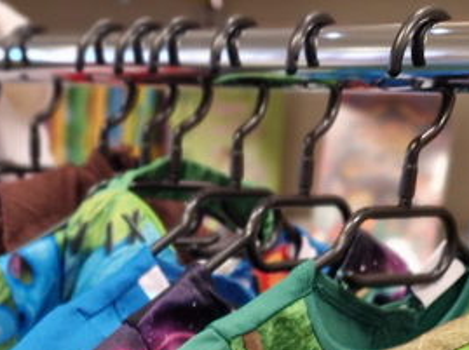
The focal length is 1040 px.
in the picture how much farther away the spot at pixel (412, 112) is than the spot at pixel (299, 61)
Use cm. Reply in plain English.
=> 45.9 cm, approximately.
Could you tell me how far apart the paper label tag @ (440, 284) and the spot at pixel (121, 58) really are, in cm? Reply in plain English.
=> Close to 28.8 cm.
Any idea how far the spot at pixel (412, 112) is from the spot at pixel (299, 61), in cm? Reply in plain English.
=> Estimated: 50.1 cm.
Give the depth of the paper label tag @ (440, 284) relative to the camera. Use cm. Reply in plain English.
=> Roughly 75.3 cm.
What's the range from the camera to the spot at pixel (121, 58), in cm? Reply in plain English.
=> Roughly 78.8 cm from the viewpoint.
